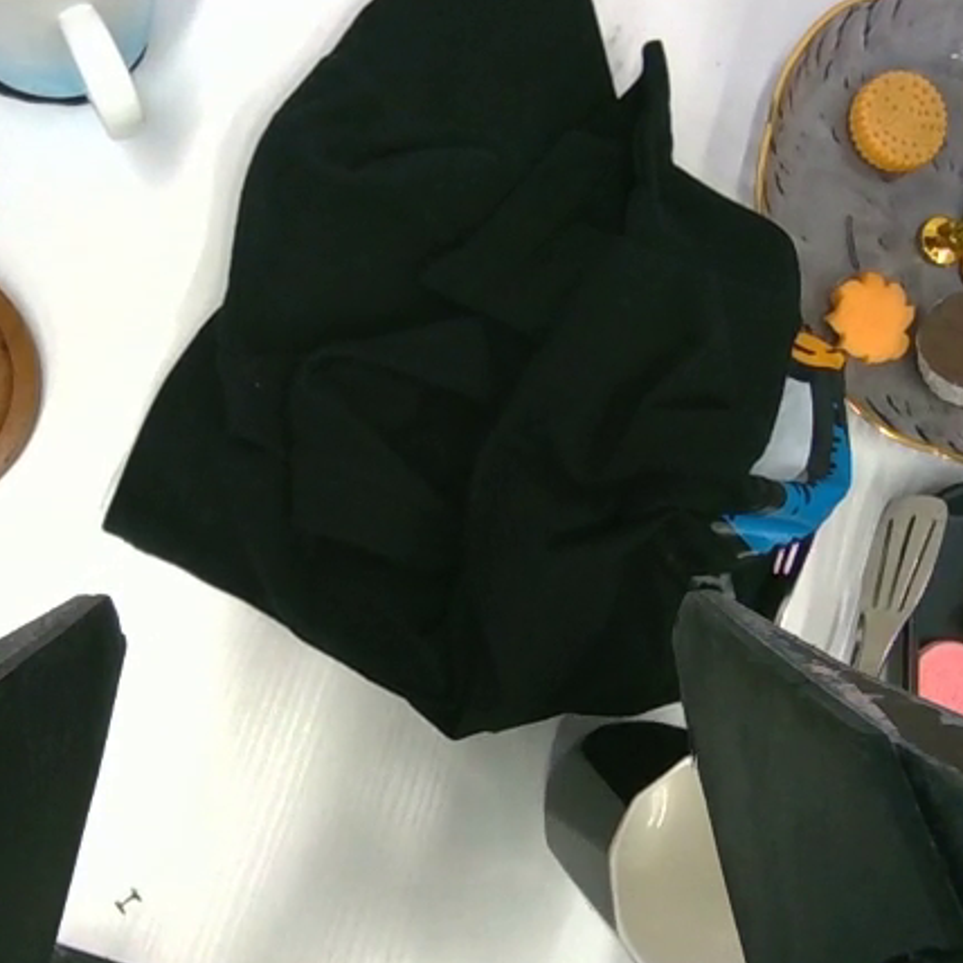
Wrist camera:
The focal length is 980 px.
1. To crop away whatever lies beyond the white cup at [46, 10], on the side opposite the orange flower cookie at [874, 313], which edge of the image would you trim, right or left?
left
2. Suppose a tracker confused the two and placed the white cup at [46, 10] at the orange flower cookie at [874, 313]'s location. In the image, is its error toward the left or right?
right
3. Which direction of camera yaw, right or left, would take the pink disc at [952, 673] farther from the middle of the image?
left
